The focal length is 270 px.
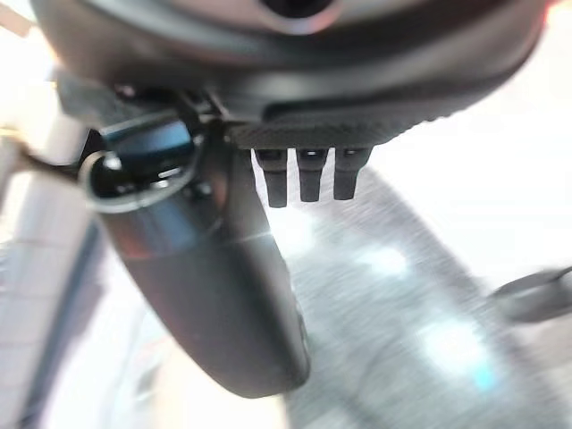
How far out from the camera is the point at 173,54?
0.039m

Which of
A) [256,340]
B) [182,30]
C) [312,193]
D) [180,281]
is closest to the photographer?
[182,30]

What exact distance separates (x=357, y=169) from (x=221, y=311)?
107mm

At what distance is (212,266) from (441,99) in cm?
5.6

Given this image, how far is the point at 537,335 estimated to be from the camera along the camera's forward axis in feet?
0.608

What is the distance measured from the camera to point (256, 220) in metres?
0.069

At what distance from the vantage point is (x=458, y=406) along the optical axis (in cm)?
15.7

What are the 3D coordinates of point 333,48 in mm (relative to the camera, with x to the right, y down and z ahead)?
(7, -25, 39)

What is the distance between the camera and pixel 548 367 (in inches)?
6.49

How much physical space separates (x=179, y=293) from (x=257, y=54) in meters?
0.051

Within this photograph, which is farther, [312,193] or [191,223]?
[312,193]

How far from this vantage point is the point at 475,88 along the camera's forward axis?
4.7 cm

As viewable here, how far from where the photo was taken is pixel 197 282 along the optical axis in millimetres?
61

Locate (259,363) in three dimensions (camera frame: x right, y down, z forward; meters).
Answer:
(-0.007, 0.045, 0.085)

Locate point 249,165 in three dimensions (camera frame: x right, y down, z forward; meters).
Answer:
(-0.011, -0.019, 0.089)

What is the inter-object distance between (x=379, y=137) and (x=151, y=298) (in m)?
0.067

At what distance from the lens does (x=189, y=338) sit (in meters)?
0.070

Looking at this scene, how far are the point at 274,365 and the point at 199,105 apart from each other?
0.263 feet

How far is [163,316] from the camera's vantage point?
0.212 ft

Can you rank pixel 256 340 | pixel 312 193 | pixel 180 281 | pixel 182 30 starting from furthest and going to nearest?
pixel 312 193
pixel 256 340
pixel 180 281
pixel 182 30

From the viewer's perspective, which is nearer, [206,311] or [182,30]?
[182,30]

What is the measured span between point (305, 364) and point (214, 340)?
0.041 meters
